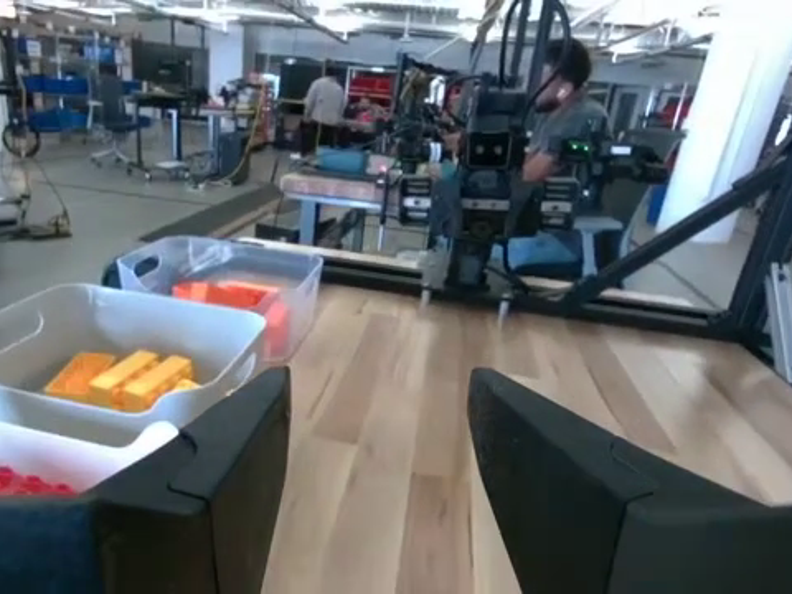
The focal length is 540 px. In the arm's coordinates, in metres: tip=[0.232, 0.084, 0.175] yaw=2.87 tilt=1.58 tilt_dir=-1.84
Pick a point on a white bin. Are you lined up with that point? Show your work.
White bin: pixel (15, 347)
Spot straight below the gripper: below the image
Gap right in the image ≈ -0.255 m
Gap up in the image ≈ 0.282 m
Image right, in the arm's axes = (cos(yaw), sin(yaw)) = (cos(2.87), sin(2.87)) = (-0.963, 0.268)
Image up, in the arm's axes = (-sin(yaw), cos(yaw)) = (-0.268, -0.963)
Move = gap right × image right + gap up × image up = -0.255 × (-0.963, 0.268) + 0.282 × (-0.268, -0.963) = (0.170, -0.340) m
Target = tip + move = (0.232, 0.084) + (0.170, -0.340) = (0.402, -0.256) m
Distance to move = √(0.170² + (-0.340)²) = 0.380 m
Lined up (within 0.02 m)? 0.380 ≥ 0.02, so no
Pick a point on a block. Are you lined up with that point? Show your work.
Block: pixel (70, 385)
Spot straight below the gripper: below the image
Gap right in the image ≈ -0.210 m
Gap up in the image ≈ 0.272 m
Image right, in the arm's axes = (cos(yaw), sin(yaw)) = (cos(2.87), sin(2.87)) = (-0.963, 0.268)
Image up, in the arm's axes = (-sin(yaw), cos(yaw)) = (-0.268, -0.963)
Move = gap right × image right + gap up × image up = -0.210 × (-0.963, 0.268) + 0.272 × (-0.268, -0.963) = (0.129, -0.318) m
Target = tip + move = (0.232, 0.084) + (0.129, -0.318) = (0.361, -0.234) m
Distance to move = √(0.129² + (-0.318)²) = 0.343 m
Lined up (within 0.02 m)? 0.343 ≥ 0.02, so no
